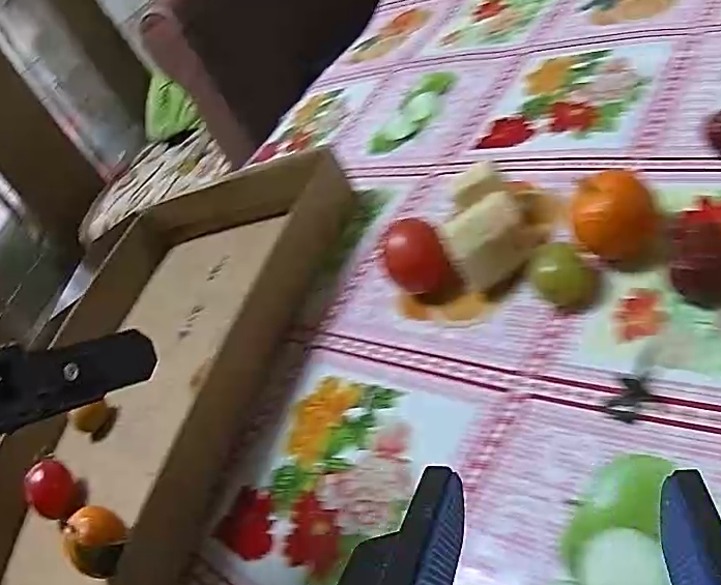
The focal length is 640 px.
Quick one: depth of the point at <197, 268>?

44.2 cm.

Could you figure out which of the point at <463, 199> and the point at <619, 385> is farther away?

The point at <463, 199>.

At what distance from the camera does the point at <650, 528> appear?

15.8 cm.

